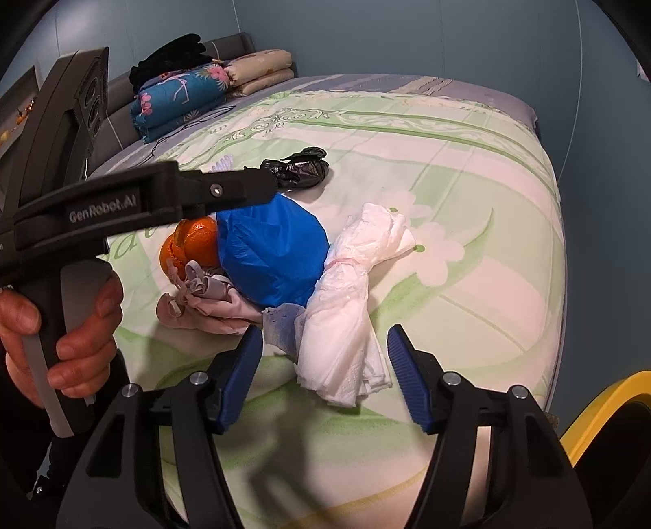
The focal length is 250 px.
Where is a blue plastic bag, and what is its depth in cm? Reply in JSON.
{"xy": [272, 247], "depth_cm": 14.6}
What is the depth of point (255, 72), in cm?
132.2
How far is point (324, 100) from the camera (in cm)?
61.7
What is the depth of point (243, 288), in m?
0.15
